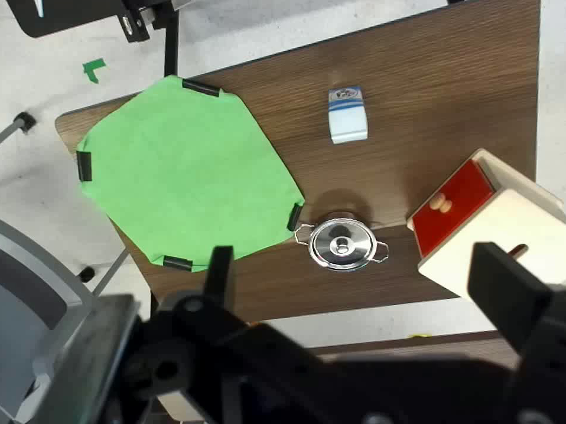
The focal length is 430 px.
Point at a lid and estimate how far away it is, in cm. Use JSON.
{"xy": [342, 239], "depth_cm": 66.2}
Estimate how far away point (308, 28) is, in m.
1.134
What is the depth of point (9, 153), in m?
1.470
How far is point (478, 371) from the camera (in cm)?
9.2
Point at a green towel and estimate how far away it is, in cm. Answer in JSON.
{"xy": [192, 186], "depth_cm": 65.2}
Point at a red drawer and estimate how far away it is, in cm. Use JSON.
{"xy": [465, 192], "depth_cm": 54.1}
